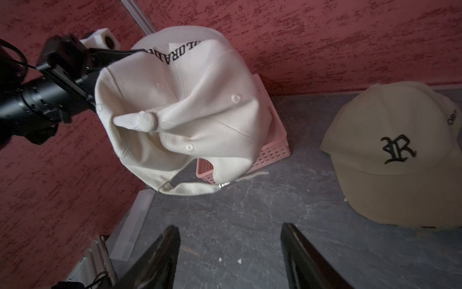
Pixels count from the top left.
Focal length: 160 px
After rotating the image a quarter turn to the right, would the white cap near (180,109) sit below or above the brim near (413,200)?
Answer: above
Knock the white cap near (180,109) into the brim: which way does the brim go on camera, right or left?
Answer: right
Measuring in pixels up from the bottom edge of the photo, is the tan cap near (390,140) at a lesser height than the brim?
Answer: no
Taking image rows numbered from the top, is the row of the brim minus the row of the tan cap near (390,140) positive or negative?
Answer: positive
